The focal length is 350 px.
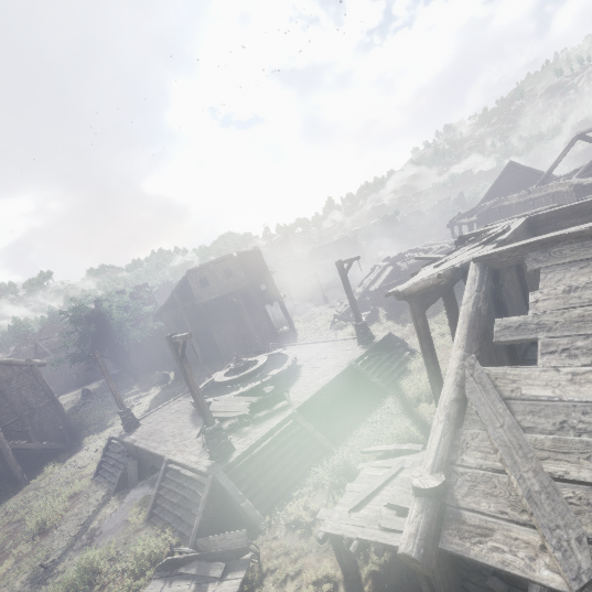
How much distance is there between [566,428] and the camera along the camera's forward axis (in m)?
4.93

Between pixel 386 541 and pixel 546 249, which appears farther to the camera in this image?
pixel 546 249

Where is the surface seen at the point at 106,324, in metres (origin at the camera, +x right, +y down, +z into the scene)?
(-20.79, 3.28, 39.15)

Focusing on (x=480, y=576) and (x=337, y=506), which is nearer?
(x=480, y=576)

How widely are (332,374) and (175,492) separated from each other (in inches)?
317

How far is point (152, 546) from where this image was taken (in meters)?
11.4

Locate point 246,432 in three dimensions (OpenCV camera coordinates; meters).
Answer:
(-1.96, 5.48, 13.84)

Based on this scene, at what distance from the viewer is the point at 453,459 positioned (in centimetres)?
565

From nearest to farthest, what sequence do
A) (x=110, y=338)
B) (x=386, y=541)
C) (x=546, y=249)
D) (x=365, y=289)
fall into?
(x=386, y=541), (x=546, y=249), (x=365, y=289), (x=110, y=338)

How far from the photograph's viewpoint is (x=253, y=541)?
10032 millimetres

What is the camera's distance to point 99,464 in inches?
755

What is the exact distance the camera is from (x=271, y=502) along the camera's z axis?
11.1 m

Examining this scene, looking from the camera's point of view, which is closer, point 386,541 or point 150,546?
point 386,541

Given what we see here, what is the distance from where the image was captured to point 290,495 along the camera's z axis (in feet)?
37.5

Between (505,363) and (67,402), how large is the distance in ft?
149

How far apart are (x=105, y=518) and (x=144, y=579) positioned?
566 centimetres

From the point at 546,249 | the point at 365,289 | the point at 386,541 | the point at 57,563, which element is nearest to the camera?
the point at 386,541

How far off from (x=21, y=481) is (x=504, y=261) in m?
29.1

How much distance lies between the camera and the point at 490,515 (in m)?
4.77

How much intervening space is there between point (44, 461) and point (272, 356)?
733 inches

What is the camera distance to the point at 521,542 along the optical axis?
4336 millimetres

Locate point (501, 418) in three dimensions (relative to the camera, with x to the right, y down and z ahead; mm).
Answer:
(3293, 1976, 5493)

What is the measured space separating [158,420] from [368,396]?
1186 centimetres
